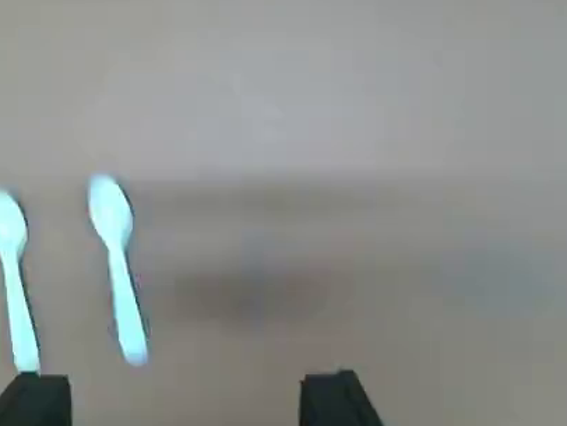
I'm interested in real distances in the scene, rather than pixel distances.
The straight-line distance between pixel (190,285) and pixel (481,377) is 26.0 cm.
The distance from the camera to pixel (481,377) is 48.1 cm.
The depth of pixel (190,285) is 45.3 cm.
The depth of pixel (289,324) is 46.3 cm.
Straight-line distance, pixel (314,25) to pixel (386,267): 20.6 cm.
